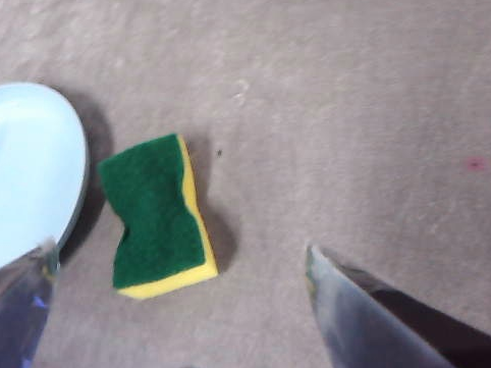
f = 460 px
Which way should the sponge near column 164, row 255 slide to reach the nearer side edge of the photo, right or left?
Left.
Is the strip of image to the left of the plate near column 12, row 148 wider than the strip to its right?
No.
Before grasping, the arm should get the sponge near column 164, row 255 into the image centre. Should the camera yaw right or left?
Left.
